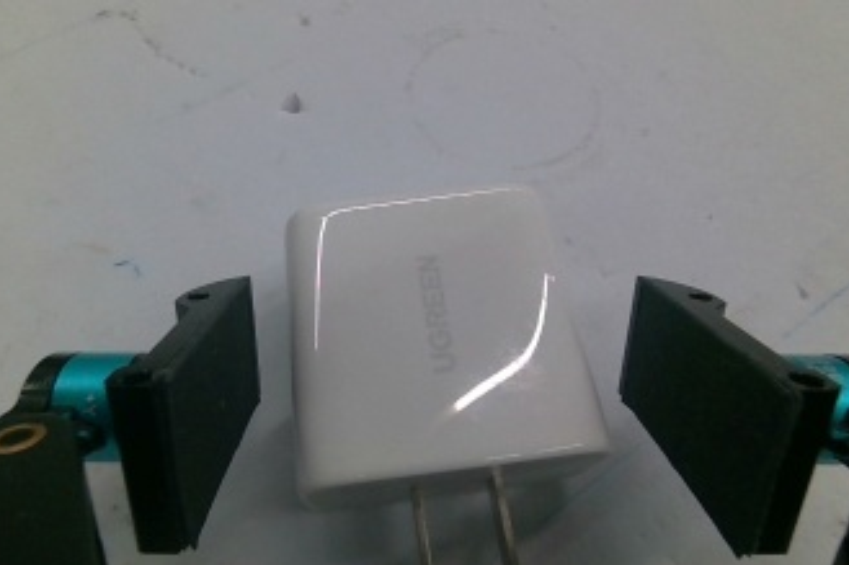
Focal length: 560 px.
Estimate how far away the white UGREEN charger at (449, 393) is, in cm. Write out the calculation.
True size ≈ 4.4 cm
Edges: (297, 410), (589, 378)
Apparent size = √((589 − 297)² + (410 − 378)²) = 294 px
Depth = focal length × true size / apparent size = 560 × 4.4 / 294 = 8.4 cm
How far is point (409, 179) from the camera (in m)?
0.134
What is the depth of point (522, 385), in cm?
8.4
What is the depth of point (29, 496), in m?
0.055
